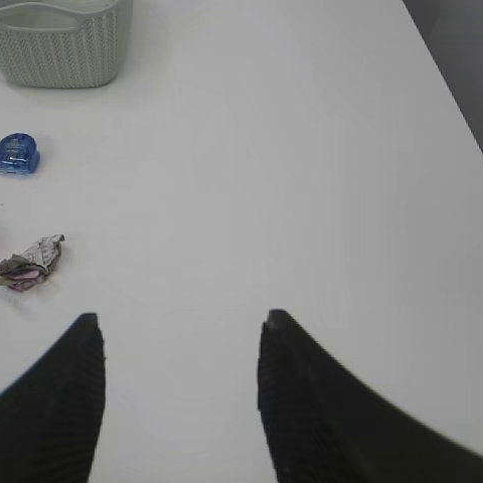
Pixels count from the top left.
- Nudging the blue sharpener at (15, 153) sideways with fingers on its right side in the camera's view: away from the gripper or toward the gripper? Return JSON.
- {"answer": "away from the gripper"}
- If the robot must leave behind whichever item appears nearer the bottom of the photo, which of the paper ball at (26, 267) or the blue sharpener at (15, 153) does it take? Return JSON.
- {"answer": "the blue sharpener"}
- In the camera image, does the blue sharpener at (15, 153) fail to be on the gripper's left? Return JSON.
- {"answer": "no"}
